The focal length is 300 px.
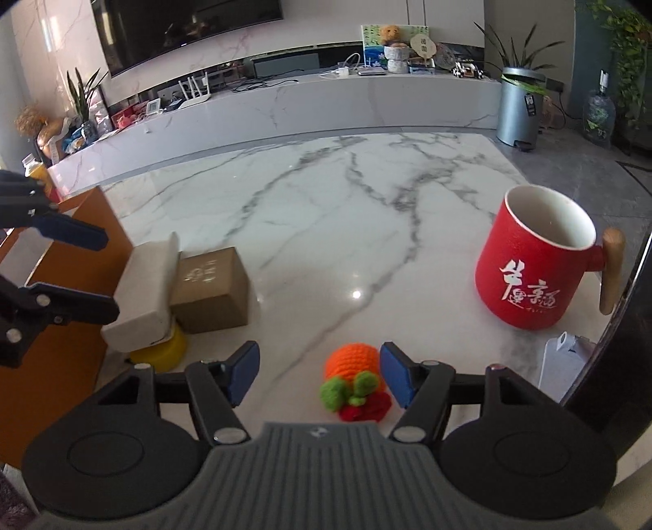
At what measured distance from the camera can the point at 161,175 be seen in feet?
1.735

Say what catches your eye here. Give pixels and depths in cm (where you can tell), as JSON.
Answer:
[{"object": "brown box", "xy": [212, 290], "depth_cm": 23.0}, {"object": "orange storage box", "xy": [58, 387]}, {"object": "red mug", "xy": [537, 265], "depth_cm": 16.7}, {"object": "orange knitted fruit toy", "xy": [353, 366], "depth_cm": 17.6}, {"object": "marble table", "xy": [346, 204], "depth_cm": 36.1}]

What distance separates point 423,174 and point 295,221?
0.629 ft

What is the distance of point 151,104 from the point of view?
1597 millimetres

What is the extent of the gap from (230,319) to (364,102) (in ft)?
5.142

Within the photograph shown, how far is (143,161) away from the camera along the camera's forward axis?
1.692 meters

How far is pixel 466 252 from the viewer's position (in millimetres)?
282

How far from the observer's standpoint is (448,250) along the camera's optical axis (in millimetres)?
288

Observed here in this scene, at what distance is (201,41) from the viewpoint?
134.1 cm

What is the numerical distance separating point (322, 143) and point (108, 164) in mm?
2006

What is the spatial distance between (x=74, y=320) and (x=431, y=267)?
28.0 centimetres

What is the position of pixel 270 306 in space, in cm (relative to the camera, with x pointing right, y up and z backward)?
(-4.5, -2.8, -26.9)

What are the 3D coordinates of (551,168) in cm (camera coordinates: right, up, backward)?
(115.2, 53.5, -114.0)

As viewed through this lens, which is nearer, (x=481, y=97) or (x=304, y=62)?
(x=481, y=97)

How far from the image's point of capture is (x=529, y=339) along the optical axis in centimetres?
20.6

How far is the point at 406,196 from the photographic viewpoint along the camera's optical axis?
14.12 inches

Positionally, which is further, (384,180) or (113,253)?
(384,180)

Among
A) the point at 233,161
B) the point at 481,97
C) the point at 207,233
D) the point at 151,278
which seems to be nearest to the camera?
the point at 151,278
